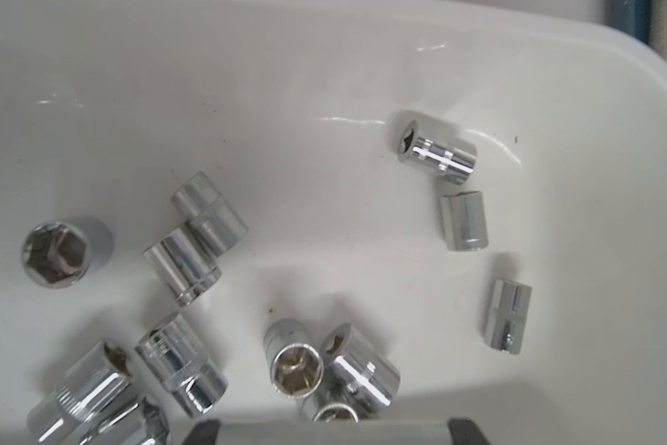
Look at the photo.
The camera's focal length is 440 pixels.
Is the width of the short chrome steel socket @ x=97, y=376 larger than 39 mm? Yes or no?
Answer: no
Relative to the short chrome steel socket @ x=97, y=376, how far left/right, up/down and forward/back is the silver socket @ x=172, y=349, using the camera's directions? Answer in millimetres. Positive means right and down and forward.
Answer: [22, -6, 6]
